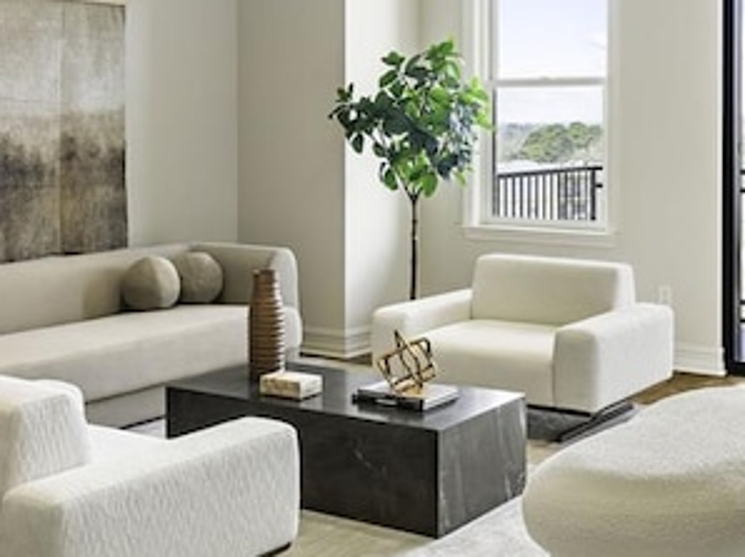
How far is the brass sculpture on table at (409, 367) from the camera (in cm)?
426.2
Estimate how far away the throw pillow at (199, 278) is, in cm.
611.7
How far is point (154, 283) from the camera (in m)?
5.934
